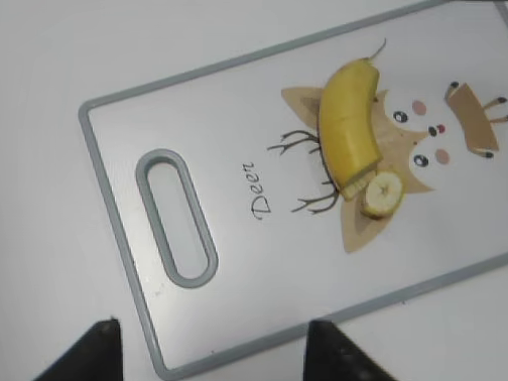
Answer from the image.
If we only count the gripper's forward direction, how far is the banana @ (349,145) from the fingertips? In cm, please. 24.2 cm from the fingertips.
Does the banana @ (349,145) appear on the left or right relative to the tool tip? Looks like right.
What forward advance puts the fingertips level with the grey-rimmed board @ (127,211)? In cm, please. That'd be 24.2 cm.
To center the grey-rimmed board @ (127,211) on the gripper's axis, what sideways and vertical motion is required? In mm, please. Move the gripper 61 mm left and 43 mm down.
